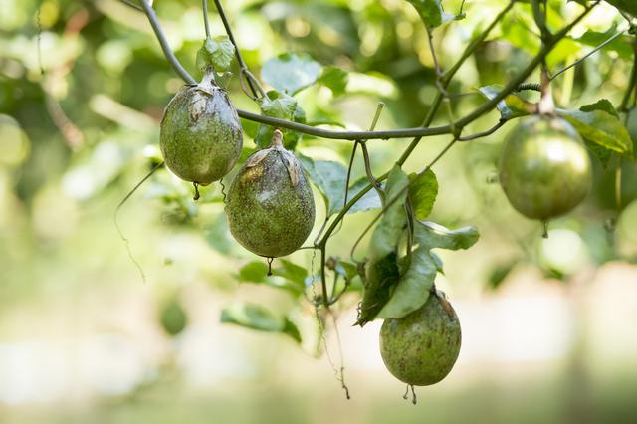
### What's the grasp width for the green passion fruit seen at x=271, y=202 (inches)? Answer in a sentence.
The green passion fruit seen at x=271, y=202 is approximately 2.0 inches in width.

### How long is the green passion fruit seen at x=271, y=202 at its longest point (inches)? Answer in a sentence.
The object referred to as the green passion fruit seen at x=271, y=202 is roughly 3.0 inches long.

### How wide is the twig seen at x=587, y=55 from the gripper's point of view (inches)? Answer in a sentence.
A gripper closing on the twig seen at x=587, y=55 needs an opening of about 0.1 inches.

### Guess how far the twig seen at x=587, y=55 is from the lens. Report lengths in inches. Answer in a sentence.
From the look of it, the twig seen at x=587, y=55 is 32.6 inches from the camera.

